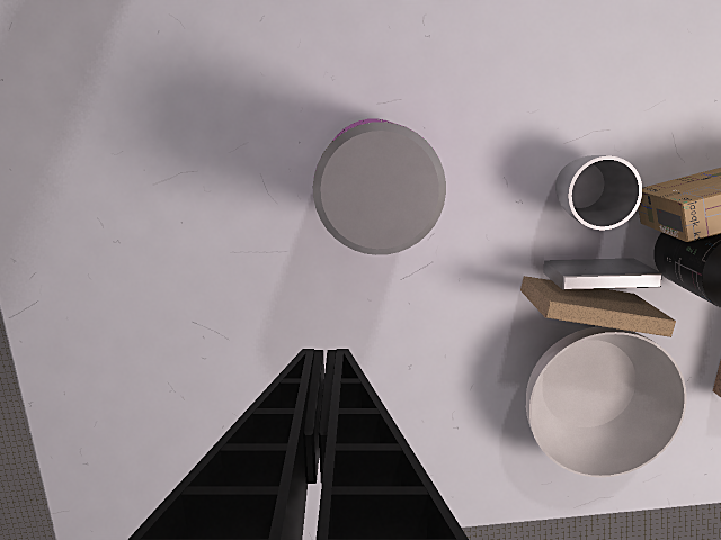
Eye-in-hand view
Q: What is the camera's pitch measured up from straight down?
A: 14°
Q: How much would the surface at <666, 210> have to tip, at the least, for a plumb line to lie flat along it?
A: 0°
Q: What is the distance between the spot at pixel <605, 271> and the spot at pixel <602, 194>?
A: 2.3in
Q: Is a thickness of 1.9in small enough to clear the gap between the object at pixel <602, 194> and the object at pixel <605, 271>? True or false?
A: false
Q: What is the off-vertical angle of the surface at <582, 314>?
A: 89°
